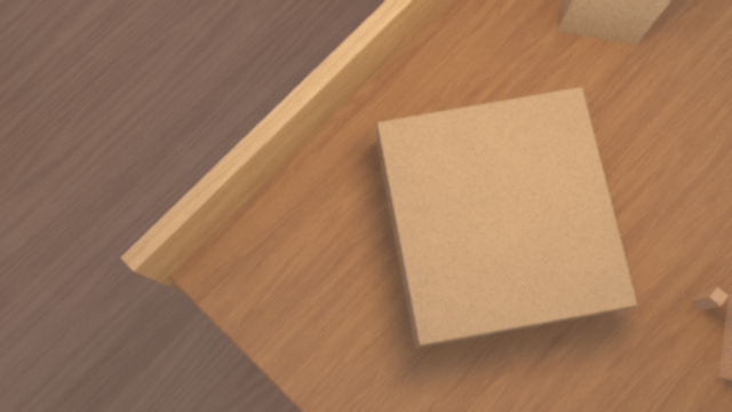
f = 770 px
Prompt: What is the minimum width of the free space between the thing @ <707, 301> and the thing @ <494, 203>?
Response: 8.8 centimeters

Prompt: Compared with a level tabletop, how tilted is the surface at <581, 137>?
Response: 0°

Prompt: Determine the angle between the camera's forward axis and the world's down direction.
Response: 12°

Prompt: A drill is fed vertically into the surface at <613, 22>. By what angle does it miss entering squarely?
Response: 90°

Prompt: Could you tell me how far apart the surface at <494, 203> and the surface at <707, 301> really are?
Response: 25.9 centimeters

